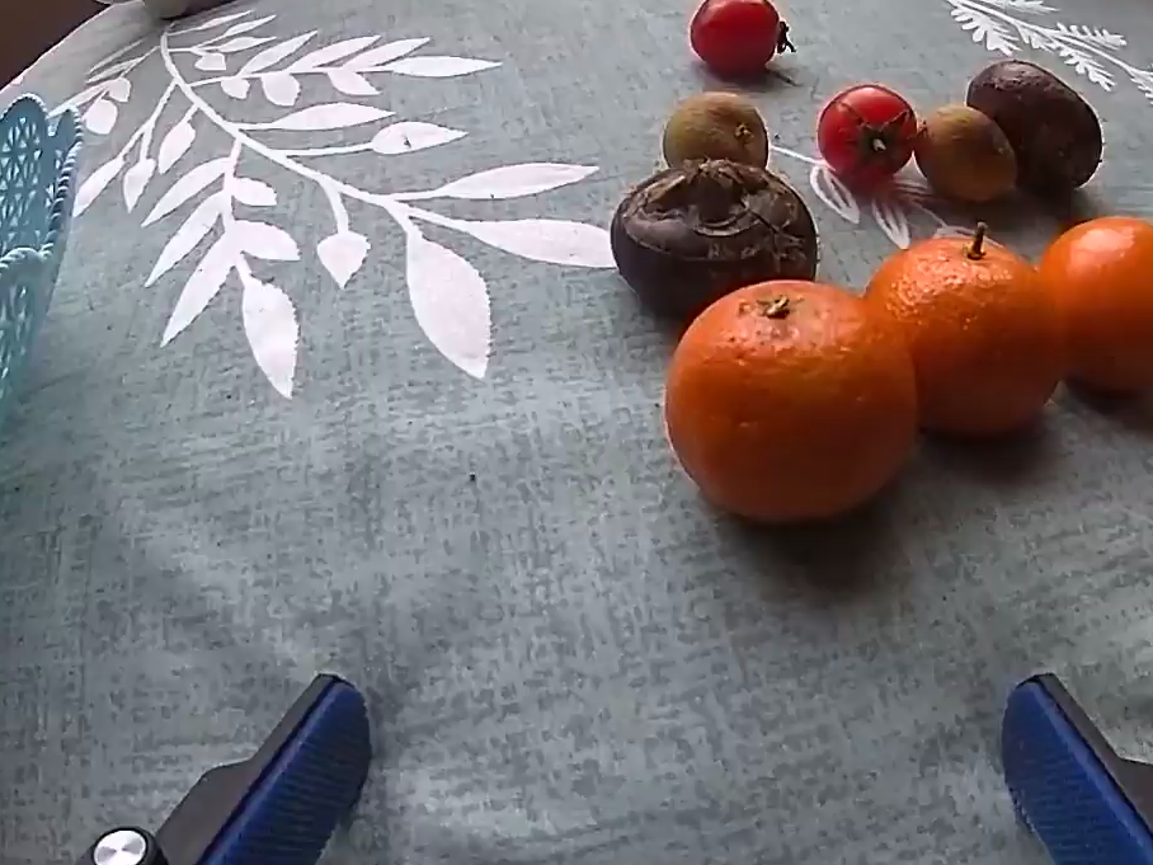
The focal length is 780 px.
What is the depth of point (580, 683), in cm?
11.3
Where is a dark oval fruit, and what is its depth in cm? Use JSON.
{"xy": [699, 233], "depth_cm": 14.9}
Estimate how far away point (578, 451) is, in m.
0.138
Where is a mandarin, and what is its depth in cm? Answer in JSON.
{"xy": [790, 382], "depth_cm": 10.8}
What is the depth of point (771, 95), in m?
0.221
